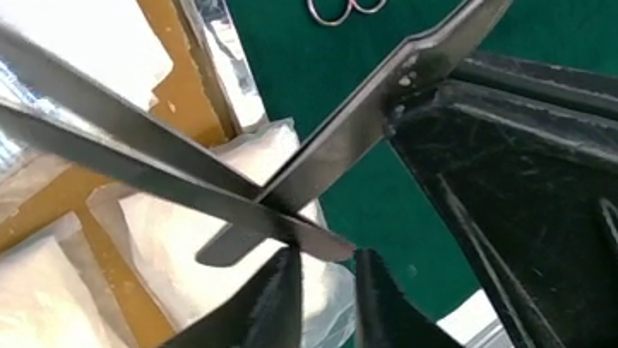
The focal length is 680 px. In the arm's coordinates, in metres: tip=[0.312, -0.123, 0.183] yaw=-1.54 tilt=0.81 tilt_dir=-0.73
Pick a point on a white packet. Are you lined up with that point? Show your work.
White packet: pixel (38, 319)
Where the gripper would land if lowered vertically: (114, 116)
Offset right in the image ≈ -0.043 m
Offset up in the image ≈ -0.074 m
Image right, in the arm's axes = (cos(yaw), sin(yaw)) = (cos(-1.54), sin(-1.54)) = (0.031, -1.000)
Image up, in the arm's axes = (-sin(yaw), cos(yaw)) = (1.000, 0.031)
Move = offset right × image right + offset up × image up = -0.043 × (0.031, -1.000) + (-0.074) × (1.000, 0.031) = (-0.075, 0.041) m
New position = tip + move = (0.312, -0.123) + (-0.075, 0.041) = (0.237, -0.082) m
Length of the move = √((-0.075)² + 0.041²) = 0.085 m
Lined up (within 0.02 m)? 0.085 ≥ 0.02, so no
